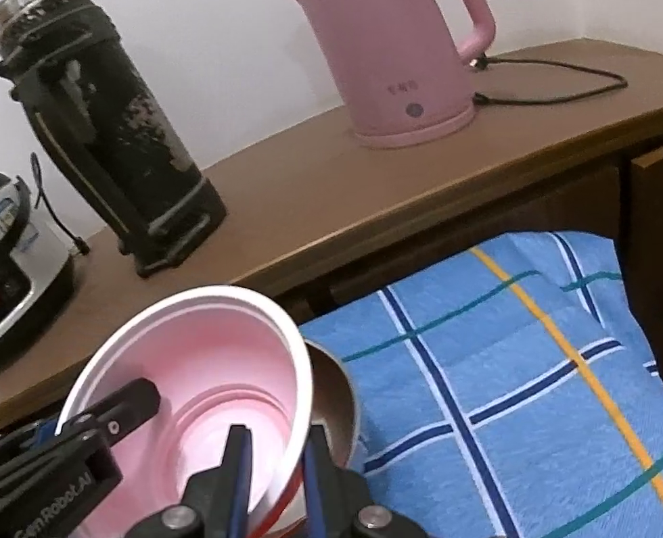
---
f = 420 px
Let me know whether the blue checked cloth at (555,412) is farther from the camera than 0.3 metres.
no

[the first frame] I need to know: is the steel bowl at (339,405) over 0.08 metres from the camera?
yes

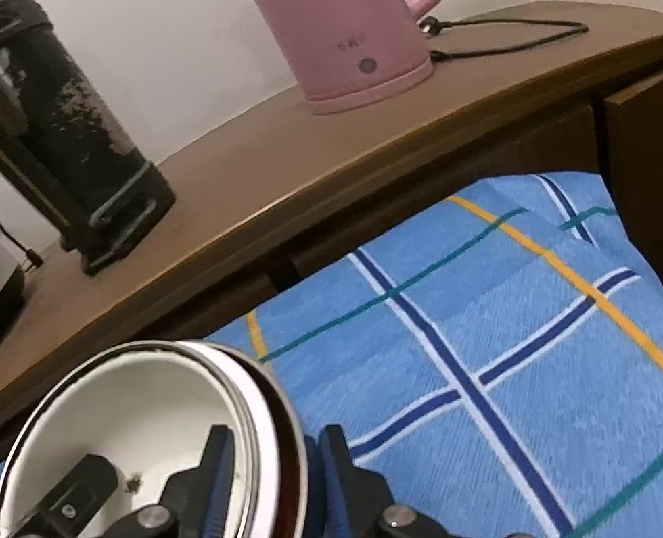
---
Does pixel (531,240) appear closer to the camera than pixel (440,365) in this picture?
no

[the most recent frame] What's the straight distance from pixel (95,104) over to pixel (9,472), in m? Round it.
Close to 0.32 metres.

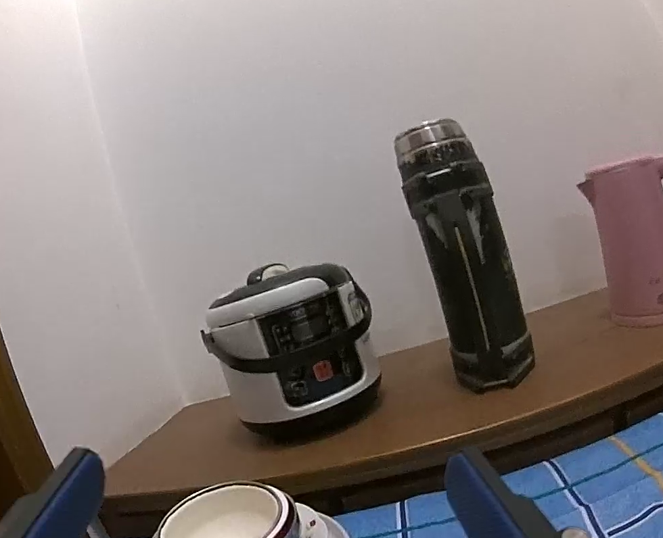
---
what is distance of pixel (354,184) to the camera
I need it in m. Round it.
0.79 metres or so.

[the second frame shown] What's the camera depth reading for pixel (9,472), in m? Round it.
Pixel (9,472) sits about 0.11 metres away.

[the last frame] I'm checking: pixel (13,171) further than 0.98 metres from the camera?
no

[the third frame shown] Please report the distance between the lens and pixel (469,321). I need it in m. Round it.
Close to 0.47 metres.

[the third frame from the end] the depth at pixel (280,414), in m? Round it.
Roughly 0.16 metres from the viewpoint.

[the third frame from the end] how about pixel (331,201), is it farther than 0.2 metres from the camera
yes

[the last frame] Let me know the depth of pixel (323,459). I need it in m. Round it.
Estimated at 0.42 metres.

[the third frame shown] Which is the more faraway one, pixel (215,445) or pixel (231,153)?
My answer is pixel (231,153).

